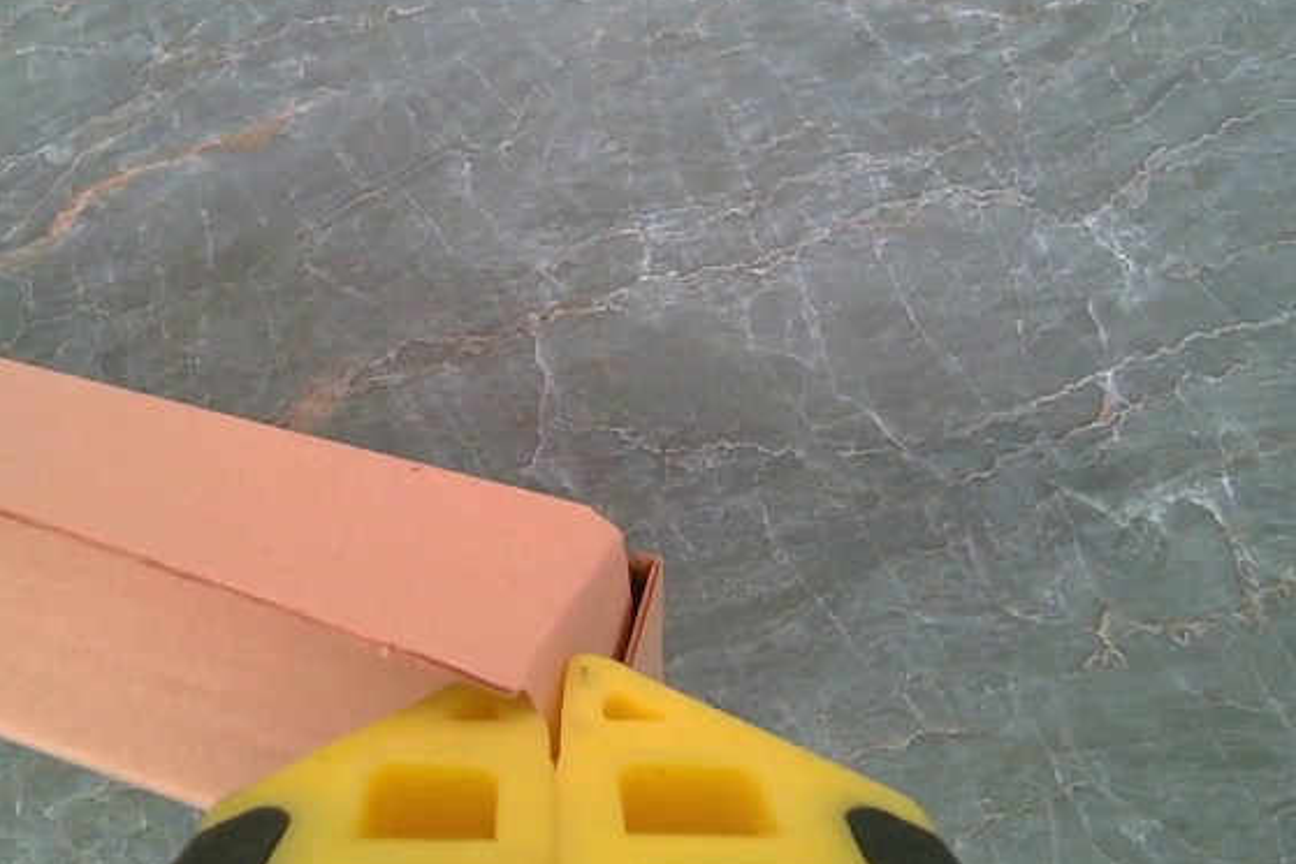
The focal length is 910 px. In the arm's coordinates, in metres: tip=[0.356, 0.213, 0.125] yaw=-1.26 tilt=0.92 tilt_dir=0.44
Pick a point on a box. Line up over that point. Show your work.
Box: pixel (165, 594)
Spot straight below the gripper: (656, 762)
Gap right in the picture ≈ -0.043 m
Gap up in the picture ≈ 0.011 m
Picture right, in the arm's axes = (cos(yaw), sin(yaw)) = (cos(-1.26), sin(-1.26)) = (0.306, -0.952)
Picture up, in the arm's axes = (-sin(yaw), cos(yaw)) = (0.952, 0.306)
Move = gap right · picture right + gap up · picture up = -0.043 · (0.306, -0.952) + 0.011 · (0.952, 0.306) = (-0.003, 0.044) m
New position = tip + move = (0.356, 0.213) + (-0.003, 0.044) = (0.353, 0.257) m
Distance to move = √((-0.003)² + 0.044²) = 0.044 m
Lined up to begin with (within 0.02 m)? 0.044 ≥ 0.02, so no
